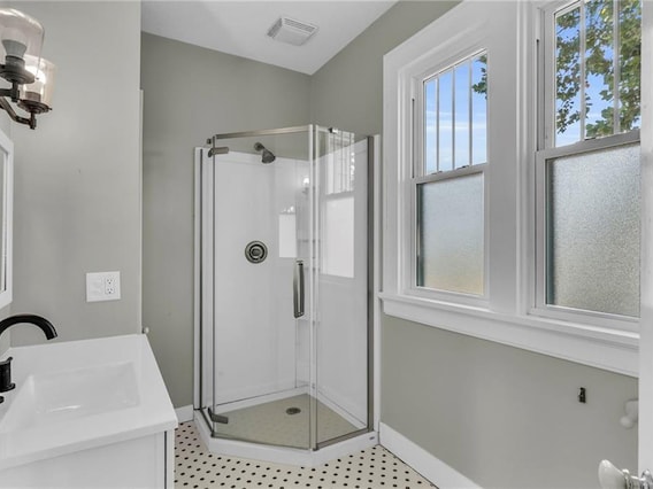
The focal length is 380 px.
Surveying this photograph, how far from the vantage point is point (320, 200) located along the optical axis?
7.58 feet

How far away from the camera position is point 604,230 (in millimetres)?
1353

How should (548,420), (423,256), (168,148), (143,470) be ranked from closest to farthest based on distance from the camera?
(143,470), (548,420), (423,256), (168,148)

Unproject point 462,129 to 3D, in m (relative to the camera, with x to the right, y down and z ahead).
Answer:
(0.69, -0.58, 1.92)

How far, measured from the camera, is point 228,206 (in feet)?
8.29

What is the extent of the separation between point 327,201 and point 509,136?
1074mm

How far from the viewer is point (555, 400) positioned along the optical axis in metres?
1.42

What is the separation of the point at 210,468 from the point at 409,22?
270 cm

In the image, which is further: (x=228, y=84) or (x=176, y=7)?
(x=228, y=84)

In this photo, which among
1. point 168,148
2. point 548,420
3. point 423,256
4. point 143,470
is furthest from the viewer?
point 168,148

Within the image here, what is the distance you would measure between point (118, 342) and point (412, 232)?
5.15 feet

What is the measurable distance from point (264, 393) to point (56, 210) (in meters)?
1.63

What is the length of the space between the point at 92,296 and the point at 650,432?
191 centimetres

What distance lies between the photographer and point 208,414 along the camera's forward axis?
2505 mm

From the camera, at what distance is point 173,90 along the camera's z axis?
2.63 metres

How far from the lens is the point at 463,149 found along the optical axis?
190 cm

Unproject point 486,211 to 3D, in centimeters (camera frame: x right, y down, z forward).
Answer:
(73, -15, 174)

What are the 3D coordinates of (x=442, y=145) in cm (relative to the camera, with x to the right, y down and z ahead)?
(62, -53, 203)

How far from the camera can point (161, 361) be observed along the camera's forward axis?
8.54ft

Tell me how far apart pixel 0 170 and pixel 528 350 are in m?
2.07

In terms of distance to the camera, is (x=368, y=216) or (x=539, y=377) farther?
(x=368, y=216)

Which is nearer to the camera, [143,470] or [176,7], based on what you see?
[143,470]

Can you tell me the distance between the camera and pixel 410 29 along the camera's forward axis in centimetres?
212
